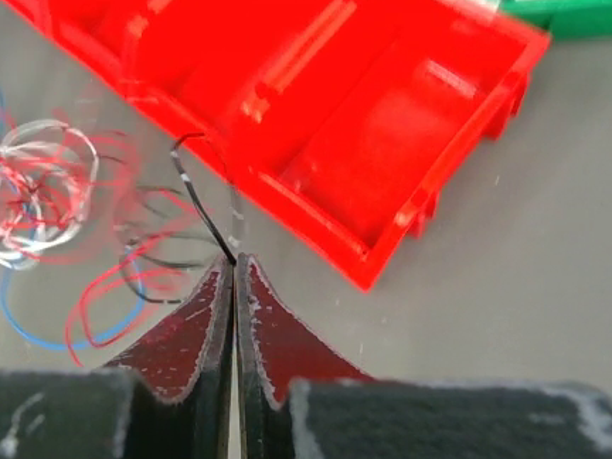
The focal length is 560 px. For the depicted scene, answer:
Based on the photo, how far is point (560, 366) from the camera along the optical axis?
1.164 feet

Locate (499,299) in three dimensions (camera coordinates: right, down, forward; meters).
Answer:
(0.122, 0.044, 0.371)

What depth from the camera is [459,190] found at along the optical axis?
0.39 m

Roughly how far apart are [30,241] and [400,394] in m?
0.47

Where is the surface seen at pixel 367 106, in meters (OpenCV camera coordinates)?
(0.046, -0.093, 0.421)

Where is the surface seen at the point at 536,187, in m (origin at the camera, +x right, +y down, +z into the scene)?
(0.153, -0.029, 0.386)

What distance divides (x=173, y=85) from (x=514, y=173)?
26.8 centimetres

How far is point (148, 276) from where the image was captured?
0.42 m

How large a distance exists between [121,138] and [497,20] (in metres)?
0.30

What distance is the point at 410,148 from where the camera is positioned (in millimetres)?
407

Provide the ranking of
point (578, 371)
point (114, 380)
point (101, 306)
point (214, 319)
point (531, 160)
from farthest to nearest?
point (101, 306) > point (531, 160) > point (578, 371) > point (214, 319) > point (114, 380)

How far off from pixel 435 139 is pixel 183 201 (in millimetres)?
195

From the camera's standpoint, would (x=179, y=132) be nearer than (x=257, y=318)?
No

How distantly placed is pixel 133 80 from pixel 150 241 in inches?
4.95

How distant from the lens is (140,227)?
0.43 m

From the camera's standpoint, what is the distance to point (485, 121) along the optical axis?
0.32 meters

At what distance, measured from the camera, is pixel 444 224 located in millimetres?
390

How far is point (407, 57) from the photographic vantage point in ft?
1.40

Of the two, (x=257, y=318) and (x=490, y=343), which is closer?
(x=257, y=318)

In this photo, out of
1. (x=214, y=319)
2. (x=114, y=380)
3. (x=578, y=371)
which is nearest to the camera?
(x=114, y=380)

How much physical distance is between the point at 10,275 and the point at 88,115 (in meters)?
0.15

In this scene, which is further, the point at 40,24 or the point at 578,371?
the point at 40,24

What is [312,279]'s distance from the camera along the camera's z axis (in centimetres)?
39.5
